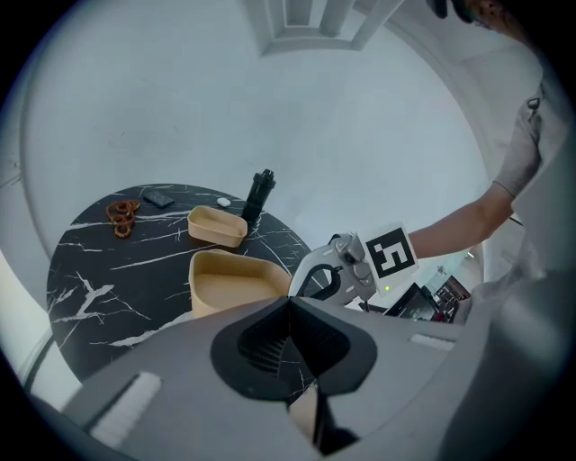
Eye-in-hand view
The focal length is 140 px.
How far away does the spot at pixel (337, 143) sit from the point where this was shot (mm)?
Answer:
740 mm
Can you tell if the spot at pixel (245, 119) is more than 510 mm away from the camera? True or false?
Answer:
true
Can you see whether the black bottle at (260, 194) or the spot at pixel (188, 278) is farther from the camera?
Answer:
the black bottle at (260, 194)
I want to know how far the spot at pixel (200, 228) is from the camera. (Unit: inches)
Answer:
12.4 in
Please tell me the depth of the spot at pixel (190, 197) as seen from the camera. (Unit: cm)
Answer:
47.6 cm
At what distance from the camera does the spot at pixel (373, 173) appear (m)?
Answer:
0.795 m
